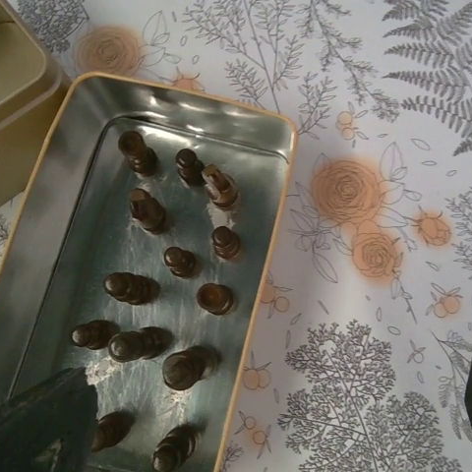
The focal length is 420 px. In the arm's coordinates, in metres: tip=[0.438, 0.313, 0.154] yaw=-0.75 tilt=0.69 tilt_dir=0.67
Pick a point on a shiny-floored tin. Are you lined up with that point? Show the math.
Shiny-floored tin: at (50, 206)
Where the gripper would land, going straight down: (263, 362)
Gap right in the image ≈ -0.111 m
Gap up in the image ≈ 0.078 m
Image right, in the arm's axes = (cos(yaw), sin(yaw)) = (cos(-0.75), sin(-0.75)) = (0.732, -0.682)
Image up, in the arm's axes = (-sin(yaw), cos(yaw)) = (0.682, 0.732)
Move = gap right × image right + gap up × image up = -0.111 × (0.732, -0.682) + 0.078 × (0.682, 0.732) = (-0.028, 0.133) m
New position = tip + move = (0.438, 0.313) + (-0.028, 0.133) = (0.410, 0.446) m
Length of the move = √((-0.028)² + 0.133²) = 0.136 m
Lined up (within 0.02 m)? 0.136 ≥ 0.02, so no
